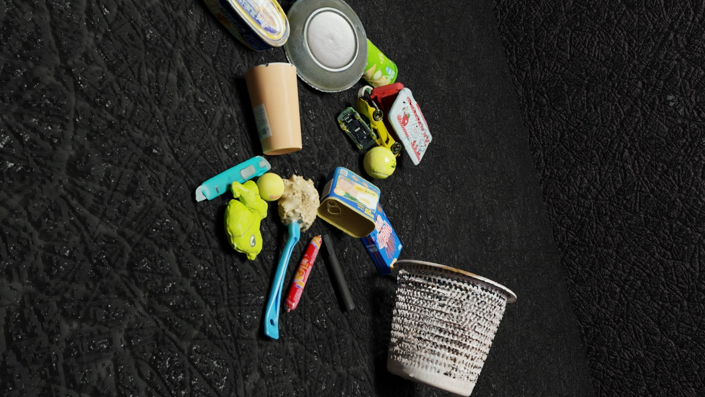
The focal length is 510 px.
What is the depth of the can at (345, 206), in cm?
85.9
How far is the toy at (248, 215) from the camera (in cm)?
66.7
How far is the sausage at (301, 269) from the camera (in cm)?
75.7
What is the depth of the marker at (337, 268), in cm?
82.7
